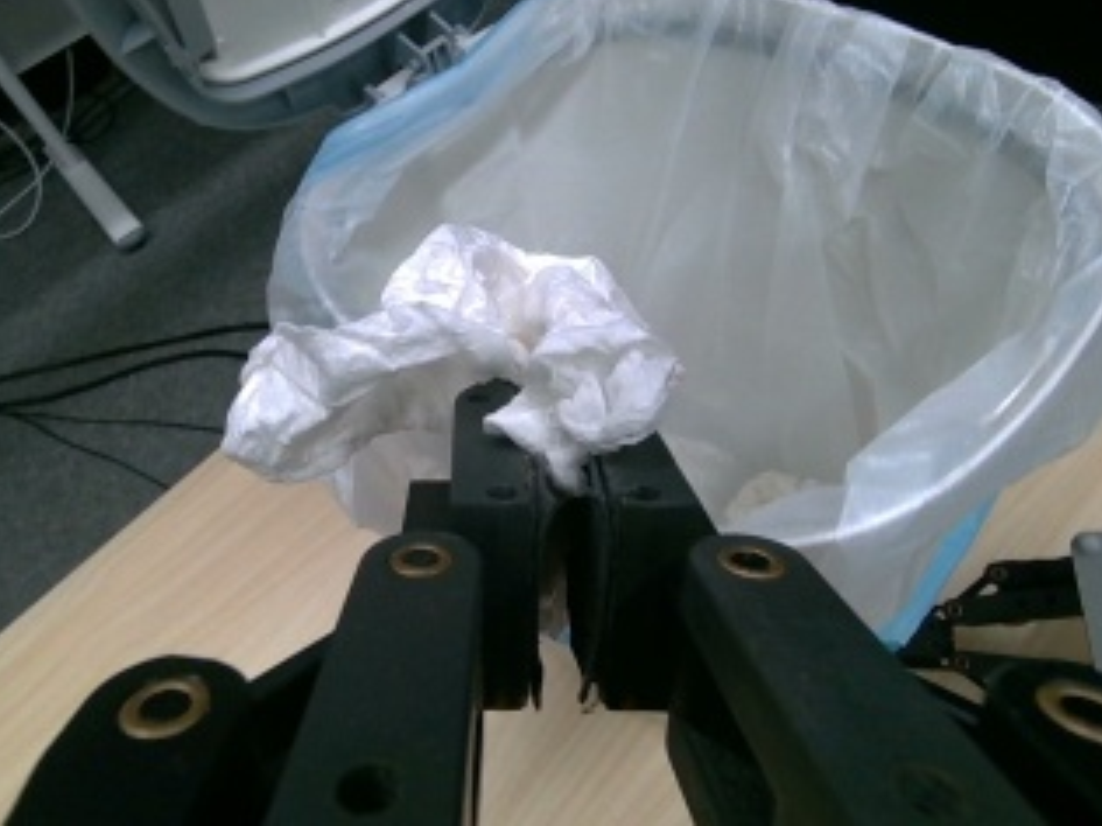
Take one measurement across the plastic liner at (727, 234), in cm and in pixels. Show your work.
Physical span ~ 21.2 cm
Endpoints: (434, 81), (1092, 424)
Span in the image = sqrt((1092 - 434)**2 + (424 - 81)**2) = 742 px
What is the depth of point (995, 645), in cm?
34.0
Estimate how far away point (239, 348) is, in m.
1.40
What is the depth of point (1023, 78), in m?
0.21
